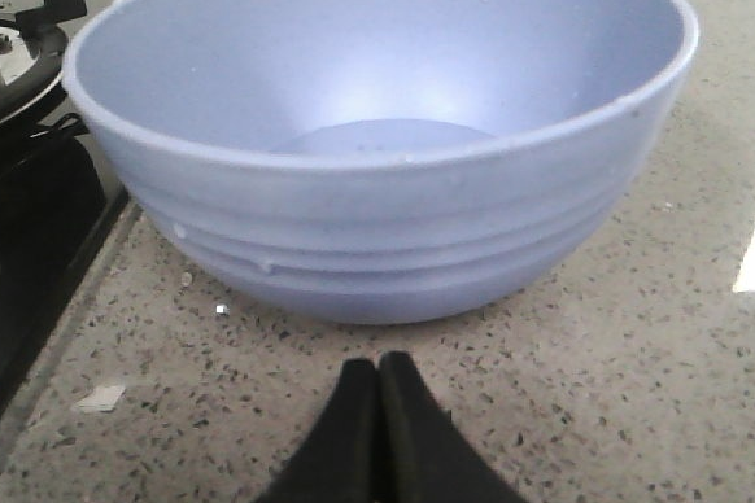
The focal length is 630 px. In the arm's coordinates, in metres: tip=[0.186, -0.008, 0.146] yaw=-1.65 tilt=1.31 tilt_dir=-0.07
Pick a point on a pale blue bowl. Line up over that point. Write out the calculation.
Pale blue bowl: pixel (388, 128)
Where the gripper would land: (393, 497)
Gap right in the image ≈ 0.005 m
Gap up in the image ≈ 0.139 m
Image right, in the arm's axes = (cos(yaw), sin(yaw)) = (cos(-1.65), sin(-1.65)) = (-0.079, -0.997)
Image up, in the arm's axes = (-sin(yaw), cos(yaw)) = (0.997, -0.079)
Move = gap right × image right + gap up × image up = 0.005 × (-0.079, -0.997) + 0.139 × (0.997, -0.079) = (0.138, -0.016) m
New position = tip + move = (0.186, -0.008) + (0.138, -0.016) = (0.324, -0.024) m
Distance to move = √(0.138² + (-0.016)²) = 0.139 m
Lined up before the move (within 0.02 m)? 0.139 ≥ 0.02, so no
